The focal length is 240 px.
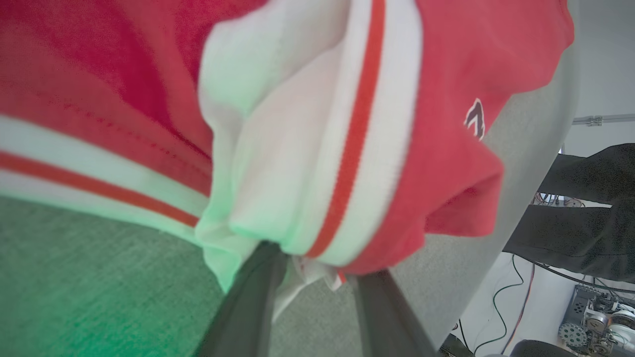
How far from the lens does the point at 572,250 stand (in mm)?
497

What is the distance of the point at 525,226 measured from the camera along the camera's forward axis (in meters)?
0.56

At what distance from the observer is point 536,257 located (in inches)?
22.30

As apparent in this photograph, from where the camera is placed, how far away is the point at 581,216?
0.50m
